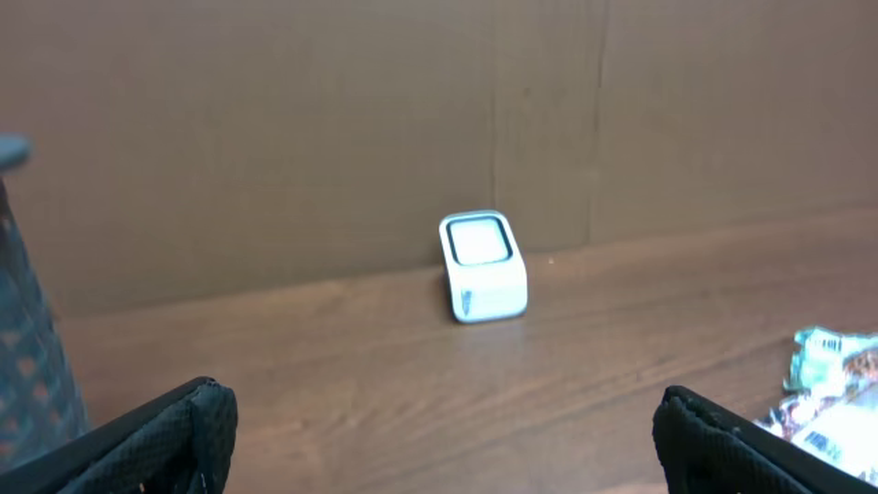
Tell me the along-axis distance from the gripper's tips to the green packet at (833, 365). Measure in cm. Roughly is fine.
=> roughly 23 centimetres
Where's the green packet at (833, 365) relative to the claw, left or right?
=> right
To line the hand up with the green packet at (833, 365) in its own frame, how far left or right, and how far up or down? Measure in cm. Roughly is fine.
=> 34 centimetres to the right / 19 centimetres down
